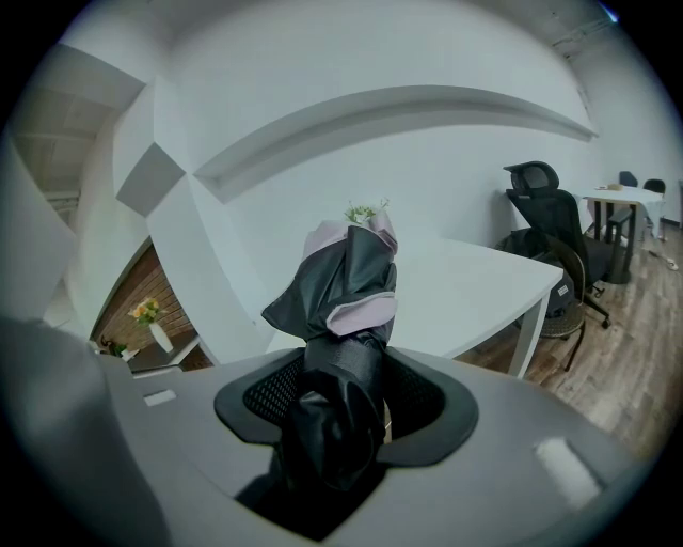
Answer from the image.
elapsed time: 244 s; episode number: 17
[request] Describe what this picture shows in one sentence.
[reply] A fisheye view from a gripper shows a bouquet wrapped in black and pink material in front of a white table, with black office chairs and more furniture in a white-walled room with a wood-look floor.
[request] depth from camera for the point at column 348, row 286
[reply] About 10.2 cm from the camera.
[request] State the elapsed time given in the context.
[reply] The elapsed time is 244 s.
[request] What's the distance to the spot at column 244, row 146 from the camera position?
[reply] It's roughly 52.8 cm from the lens.
[request] At what distance from the camera does the spot at column 213, row 162 appear?
[reply] The camera is 51.2 cm from the spot at column 213, row 162.
[request] Please compare the spot at column 251, row 229 and the spot at column 354, row 237 and say which is nearer to the camera.
[reply] The spot at column 354, row 237 is nearer the lens.
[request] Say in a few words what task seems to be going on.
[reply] Handling a wrapped bouquet.
